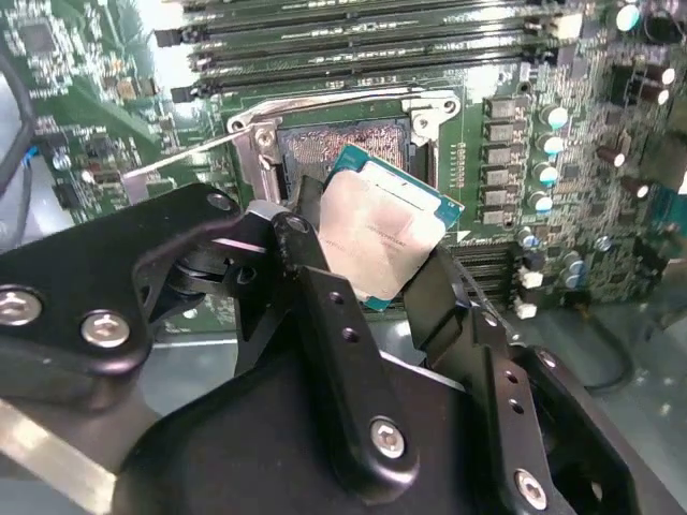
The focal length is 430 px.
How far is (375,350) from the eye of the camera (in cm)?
8.0

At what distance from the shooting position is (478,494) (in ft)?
0.23

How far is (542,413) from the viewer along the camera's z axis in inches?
4.27

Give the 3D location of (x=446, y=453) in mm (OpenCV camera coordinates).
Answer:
(19, 36, 76)

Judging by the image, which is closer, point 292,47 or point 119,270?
point 119,270

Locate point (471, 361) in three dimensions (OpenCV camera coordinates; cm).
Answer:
(3.2, 2.6, 10.5)

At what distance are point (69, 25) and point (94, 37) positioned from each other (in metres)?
0.01

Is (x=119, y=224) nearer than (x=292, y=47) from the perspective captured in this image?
Yes

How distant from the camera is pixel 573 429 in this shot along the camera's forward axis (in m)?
0.10

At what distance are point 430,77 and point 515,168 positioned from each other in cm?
6.0

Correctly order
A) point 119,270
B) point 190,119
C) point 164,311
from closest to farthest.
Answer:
point 119,270 < point 164,311 < point 190,119

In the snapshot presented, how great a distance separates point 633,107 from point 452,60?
85 millimetres

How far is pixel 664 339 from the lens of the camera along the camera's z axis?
0.19 metres

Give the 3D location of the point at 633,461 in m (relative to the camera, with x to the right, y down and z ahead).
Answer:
(0.063, 0.045, 0.091)

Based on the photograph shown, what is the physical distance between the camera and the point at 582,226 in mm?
217

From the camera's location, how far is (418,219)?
5.74 inches

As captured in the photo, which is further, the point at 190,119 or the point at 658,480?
the point at 190,119

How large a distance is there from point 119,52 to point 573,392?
0.20 meters

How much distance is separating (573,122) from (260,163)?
0.469ft

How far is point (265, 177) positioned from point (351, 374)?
141 mm

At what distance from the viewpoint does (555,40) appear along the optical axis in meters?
0.16

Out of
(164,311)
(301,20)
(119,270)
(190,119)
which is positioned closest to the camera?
(119,270)

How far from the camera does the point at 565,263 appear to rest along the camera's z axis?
227mm
